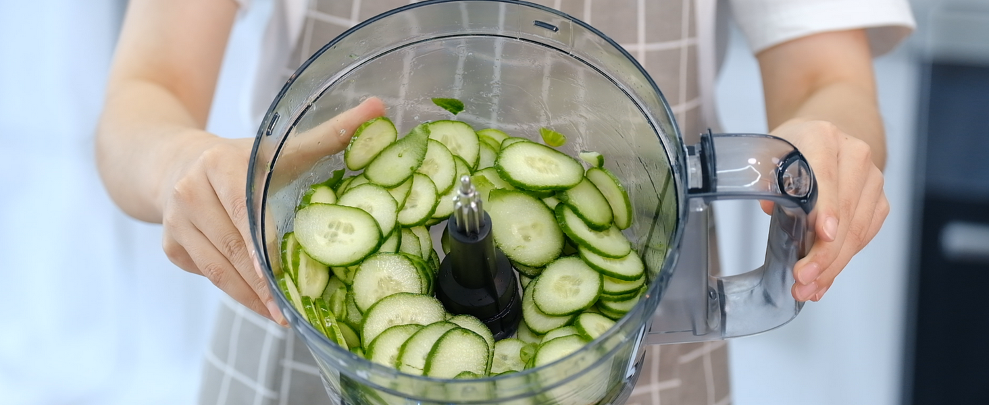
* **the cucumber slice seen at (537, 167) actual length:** 0.044 m.
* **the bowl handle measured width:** 0.056 m.
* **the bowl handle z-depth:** 0.523 m.
